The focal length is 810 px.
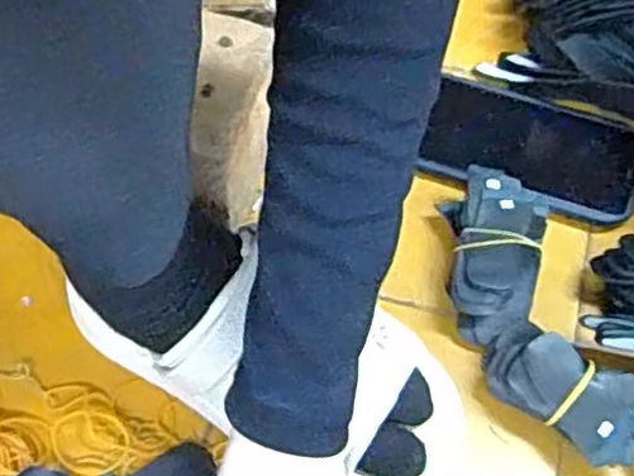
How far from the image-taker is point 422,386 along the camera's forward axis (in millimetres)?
440

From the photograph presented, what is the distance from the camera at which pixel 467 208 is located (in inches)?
20.64

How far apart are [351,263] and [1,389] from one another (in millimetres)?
254

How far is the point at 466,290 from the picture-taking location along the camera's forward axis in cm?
49.5

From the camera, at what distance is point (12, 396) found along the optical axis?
460 millimetres

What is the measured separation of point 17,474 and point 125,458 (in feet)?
0.20

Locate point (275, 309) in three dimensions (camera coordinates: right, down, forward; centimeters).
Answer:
(-1.8, 3.0, 32.9)

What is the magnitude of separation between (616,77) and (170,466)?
37.7 cm

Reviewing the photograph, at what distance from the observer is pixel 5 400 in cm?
45.9

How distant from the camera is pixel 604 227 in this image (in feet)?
1.79

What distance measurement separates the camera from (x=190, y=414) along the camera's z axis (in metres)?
0.46

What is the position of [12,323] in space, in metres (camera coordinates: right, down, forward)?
(-0.189, 0.054, 0.489)

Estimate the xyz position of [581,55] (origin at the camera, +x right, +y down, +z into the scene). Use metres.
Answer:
(0.176, -0.120, 0.581)

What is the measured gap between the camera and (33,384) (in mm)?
466

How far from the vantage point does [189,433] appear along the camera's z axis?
0.46 metres
